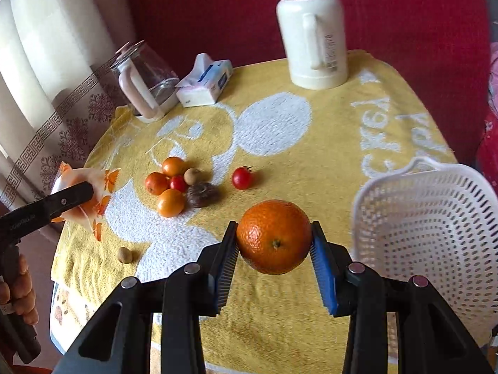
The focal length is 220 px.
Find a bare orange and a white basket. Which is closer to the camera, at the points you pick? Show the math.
Bare orange: pixel (273, 236), depth ≈ 9.8 cm
White basket: pixel (433, 234), depth ≈ 18.9 cm
Comparison: 9.8 < 18.9
Closer: bare orange
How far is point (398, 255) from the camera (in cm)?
19.0
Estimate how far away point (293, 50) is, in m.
0.357
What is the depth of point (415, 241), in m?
0.192
